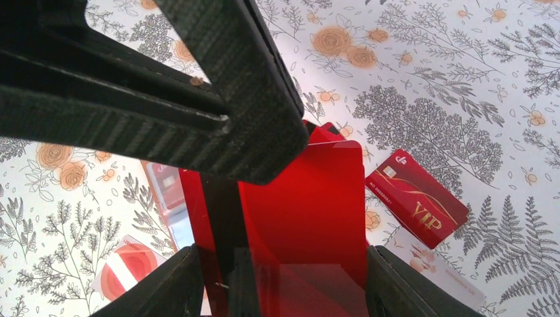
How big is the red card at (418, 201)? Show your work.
Real span ≈ 8.7 cm
Edge pixels: (380, 165), (452, 232)
Span in the image = √((452 − 380)² + (232 − 165)²) = 98 px
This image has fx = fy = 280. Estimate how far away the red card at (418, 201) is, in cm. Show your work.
Depth = focal length × real span ÷ span in the image = 280 × 8.7 ÷ 98 = 24.9 cm
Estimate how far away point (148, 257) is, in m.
0.266
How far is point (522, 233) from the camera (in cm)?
25.1
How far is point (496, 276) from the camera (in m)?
0.241
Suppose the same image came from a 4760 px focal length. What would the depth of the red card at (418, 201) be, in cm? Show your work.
Depth = focal length × real span ÷ span in the image = 4760 × 8.7 ÷ 98 = 422.6 cm
